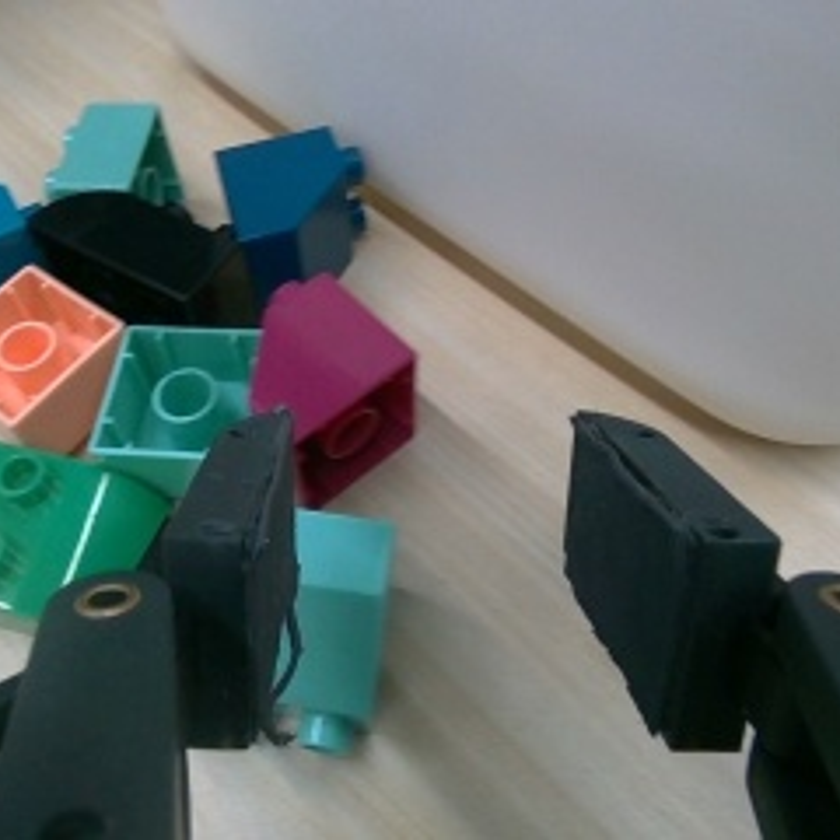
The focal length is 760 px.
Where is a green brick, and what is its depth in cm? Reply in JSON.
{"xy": [1, 526], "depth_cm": 14.3}
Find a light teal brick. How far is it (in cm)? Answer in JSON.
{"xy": [348, 607], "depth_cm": 9.7}
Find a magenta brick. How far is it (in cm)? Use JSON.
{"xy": [334, 376], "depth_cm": 14.3}
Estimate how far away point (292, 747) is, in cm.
13.8
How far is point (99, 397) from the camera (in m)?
0.165
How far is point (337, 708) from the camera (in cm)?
12.7
